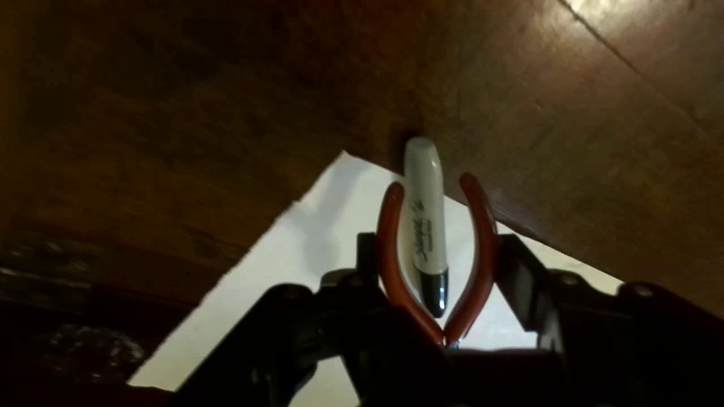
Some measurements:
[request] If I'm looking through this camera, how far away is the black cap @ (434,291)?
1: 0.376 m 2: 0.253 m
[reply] 2
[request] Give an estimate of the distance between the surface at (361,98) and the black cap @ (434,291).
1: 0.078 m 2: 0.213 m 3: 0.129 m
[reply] 3
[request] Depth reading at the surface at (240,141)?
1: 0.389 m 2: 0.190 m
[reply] 2
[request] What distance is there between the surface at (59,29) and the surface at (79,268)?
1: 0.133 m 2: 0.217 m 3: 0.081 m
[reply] 1
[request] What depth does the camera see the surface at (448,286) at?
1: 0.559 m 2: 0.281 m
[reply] 2
